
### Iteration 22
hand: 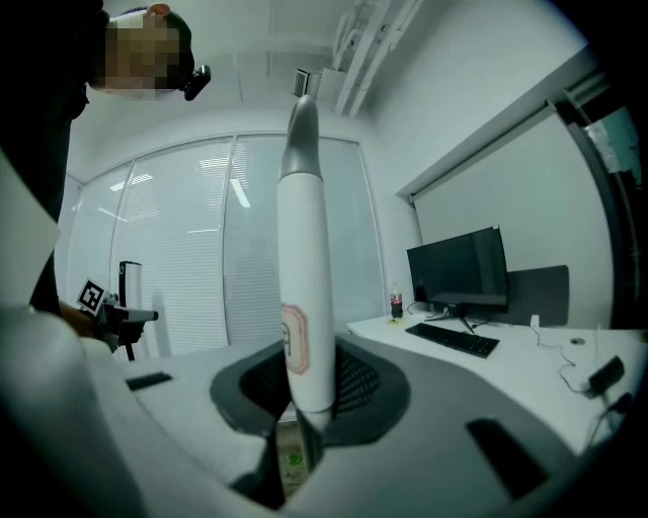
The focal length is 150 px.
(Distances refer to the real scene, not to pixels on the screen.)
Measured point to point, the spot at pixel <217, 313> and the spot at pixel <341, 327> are 84.3 centimeters apart.
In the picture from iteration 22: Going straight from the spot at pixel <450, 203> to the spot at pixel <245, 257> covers 146.6 centimeters.

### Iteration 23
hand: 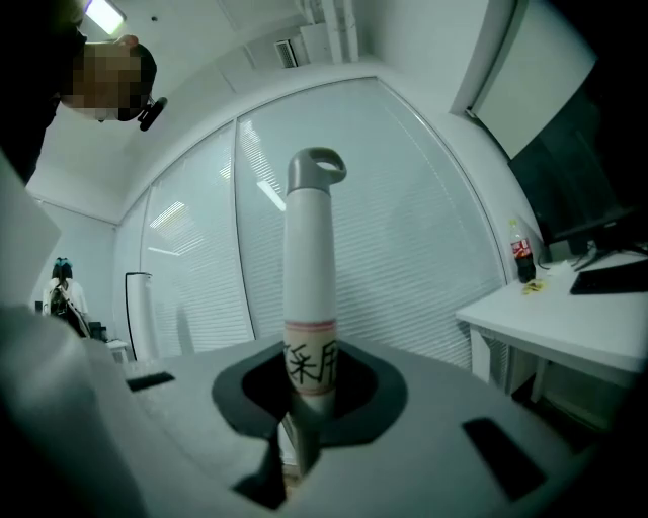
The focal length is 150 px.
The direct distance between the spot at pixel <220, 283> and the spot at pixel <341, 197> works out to 69.3 centimeters.
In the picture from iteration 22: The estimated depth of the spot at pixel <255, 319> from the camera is 90.6 centimeters.
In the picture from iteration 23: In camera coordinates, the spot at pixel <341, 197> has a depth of 61.3 centimeters.
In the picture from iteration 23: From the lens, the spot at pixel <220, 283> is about 66.5 centimeters away.
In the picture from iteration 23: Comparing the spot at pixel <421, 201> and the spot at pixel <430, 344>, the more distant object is the spot at pixel <421, 201>.
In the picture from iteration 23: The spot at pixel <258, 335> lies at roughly 59.7 centimeters from the camera.
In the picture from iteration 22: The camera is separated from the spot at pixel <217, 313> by 85.2 centimeters.
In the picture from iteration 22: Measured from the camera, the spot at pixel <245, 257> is 94.0 centimeters away.
